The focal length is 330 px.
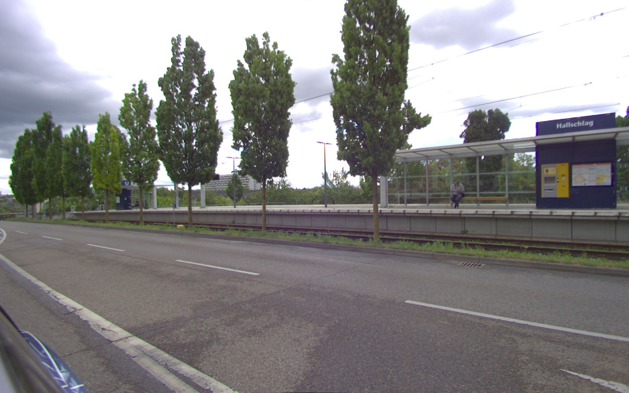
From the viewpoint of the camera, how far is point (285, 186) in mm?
40984

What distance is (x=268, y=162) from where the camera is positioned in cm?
1270

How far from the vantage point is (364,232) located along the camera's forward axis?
15381mm

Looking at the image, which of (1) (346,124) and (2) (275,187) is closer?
(1) (346,124)

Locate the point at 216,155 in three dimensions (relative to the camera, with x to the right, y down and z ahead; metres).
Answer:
(-5.05, -2.09, 17.63)

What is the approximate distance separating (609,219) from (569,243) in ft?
6.19

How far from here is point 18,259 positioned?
8.79 m

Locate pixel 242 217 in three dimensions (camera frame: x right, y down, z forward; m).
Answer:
(-4.71, 1.55, 23.08)

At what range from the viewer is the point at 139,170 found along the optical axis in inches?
782

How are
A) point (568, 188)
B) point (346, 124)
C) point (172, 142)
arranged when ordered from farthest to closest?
1. point (172, 142)
2. point (568, 188)
3. point (346, 124)

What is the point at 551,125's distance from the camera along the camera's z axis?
1337 centimetres

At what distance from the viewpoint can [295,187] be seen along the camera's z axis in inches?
1673

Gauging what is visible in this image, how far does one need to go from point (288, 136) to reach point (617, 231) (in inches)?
479

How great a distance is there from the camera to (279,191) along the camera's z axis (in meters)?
41.6

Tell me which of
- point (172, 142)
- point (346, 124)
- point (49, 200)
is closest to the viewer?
point (346, 124)

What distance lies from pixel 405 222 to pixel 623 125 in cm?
828

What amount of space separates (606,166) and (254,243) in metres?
13.5

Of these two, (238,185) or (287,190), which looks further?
(238,185)

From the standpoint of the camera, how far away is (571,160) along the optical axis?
42.8 ft

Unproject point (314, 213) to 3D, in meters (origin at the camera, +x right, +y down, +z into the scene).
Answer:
(0.29, 0.97, 18.15)

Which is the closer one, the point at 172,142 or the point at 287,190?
the point at 172,142

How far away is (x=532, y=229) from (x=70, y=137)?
33.0 metres

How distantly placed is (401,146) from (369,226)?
742 centimetres
